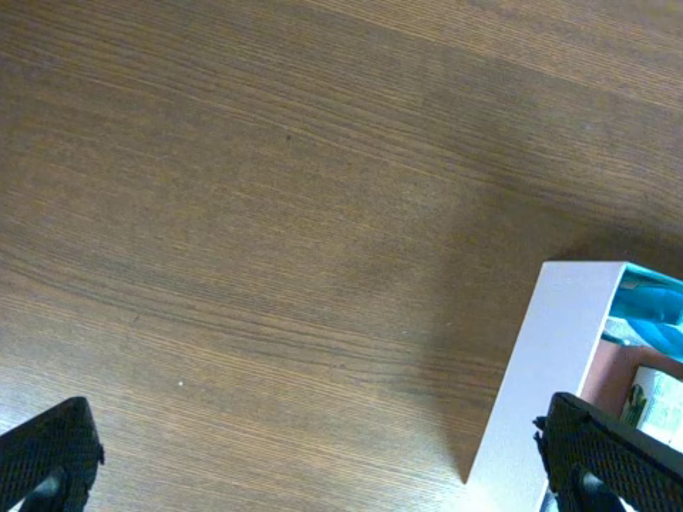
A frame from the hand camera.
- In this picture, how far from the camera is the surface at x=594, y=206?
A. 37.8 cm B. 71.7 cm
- A
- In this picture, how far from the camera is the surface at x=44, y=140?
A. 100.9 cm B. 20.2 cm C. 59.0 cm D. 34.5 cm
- D
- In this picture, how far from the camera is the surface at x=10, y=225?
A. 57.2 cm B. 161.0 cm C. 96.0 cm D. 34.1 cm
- D
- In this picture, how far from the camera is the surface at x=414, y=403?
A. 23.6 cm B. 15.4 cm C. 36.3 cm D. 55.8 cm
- C
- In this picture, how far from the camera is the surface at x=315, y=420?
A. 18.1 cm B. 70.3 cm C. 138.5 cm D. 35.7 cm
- D
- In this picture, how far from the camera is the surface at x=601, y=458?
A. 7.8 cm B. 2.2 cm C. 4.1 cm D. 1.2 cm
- A
